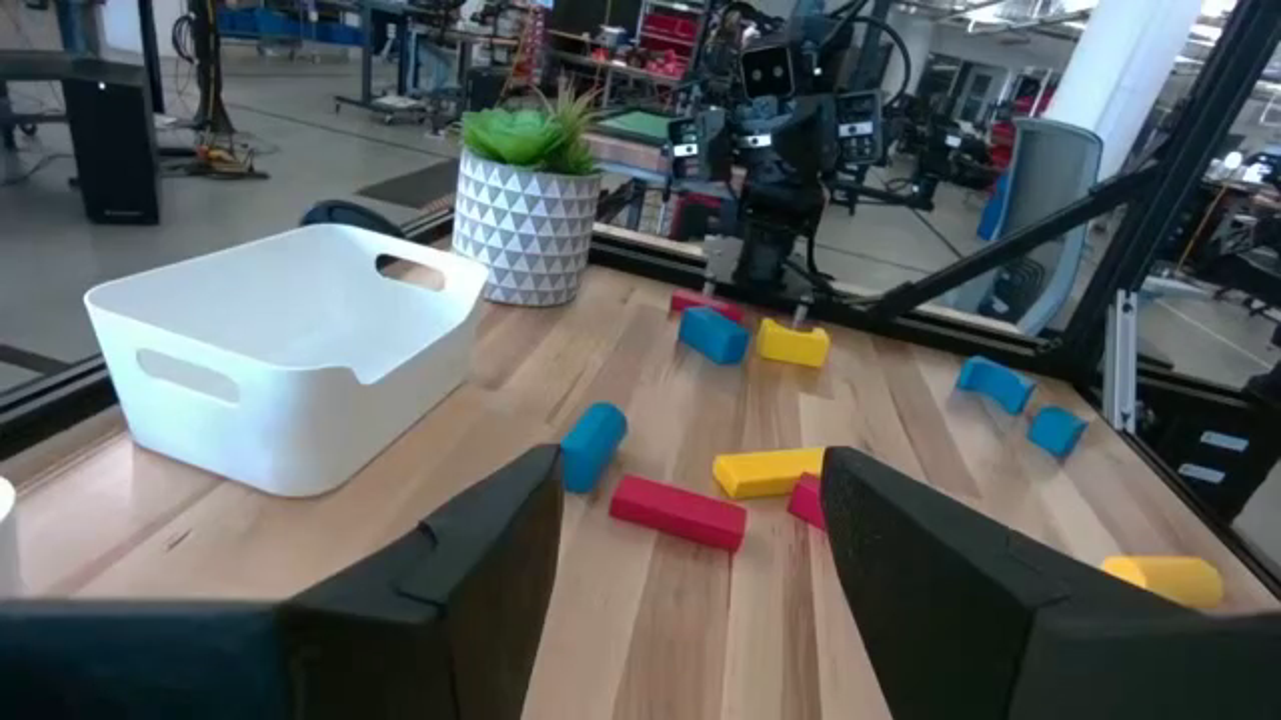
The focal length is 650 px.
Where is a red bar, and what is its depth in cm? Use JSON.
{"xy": [651, 503], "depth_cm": 36.7}
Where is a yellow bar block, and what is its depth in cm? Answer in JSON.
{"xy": [789, 347], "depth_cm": 61.1}
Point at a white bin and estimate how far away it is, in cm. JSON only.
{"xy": [229, 359], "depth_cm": 29.7}
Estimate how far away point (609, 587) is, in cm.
32.2
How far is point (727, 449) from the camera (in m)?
0.460
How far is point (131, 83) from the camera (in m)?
2.693
